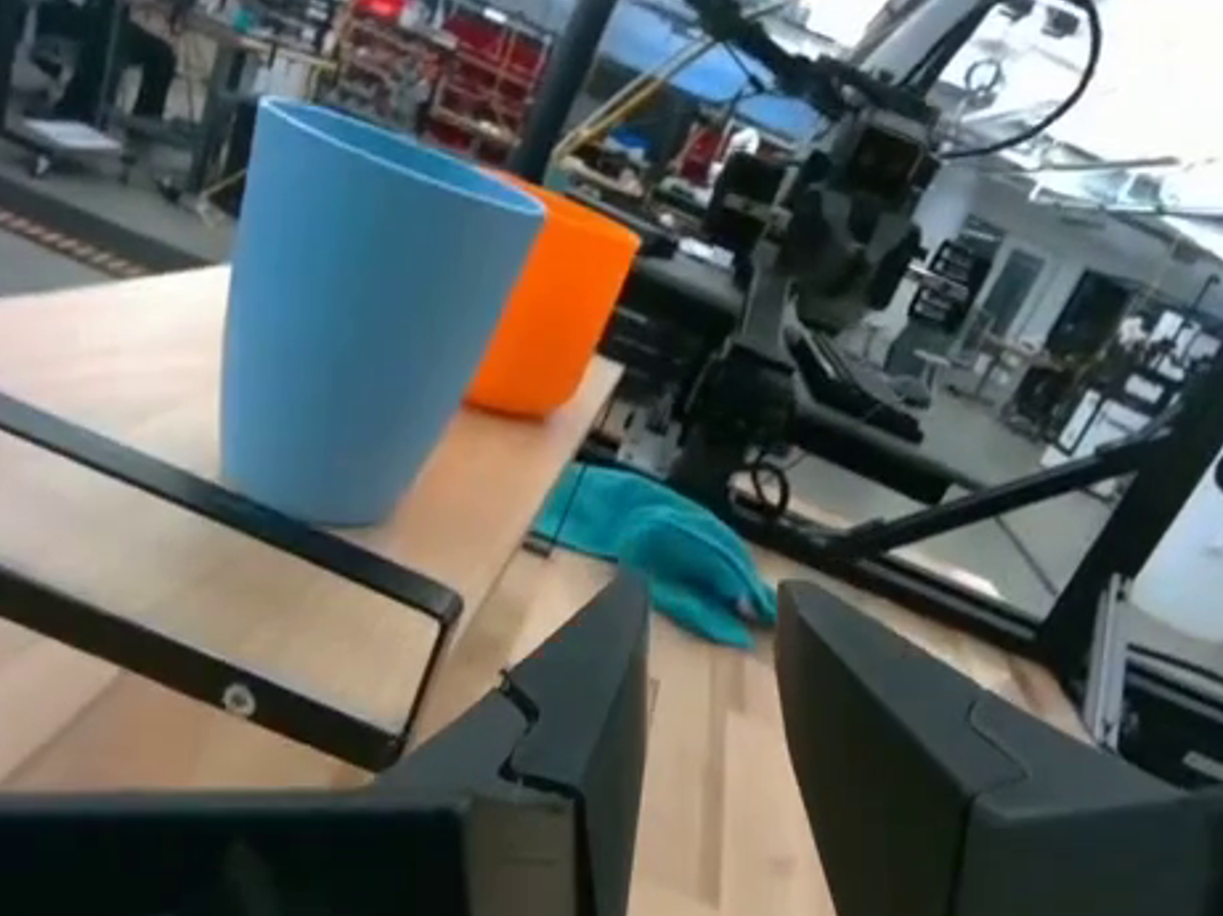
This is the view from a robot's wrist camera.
<question>What would a ruler say the blue cup is, lengthwise? [inches] Round it.</question>
<answer>4 in</answer>
<question>What would you say the width of the blue cup is? [inches] Round it.</question>
<answer>3 in</answer>
<question>What distance is the blue cup from the camera at? [inches] Round it.</question>
<answer>8 in</answer>
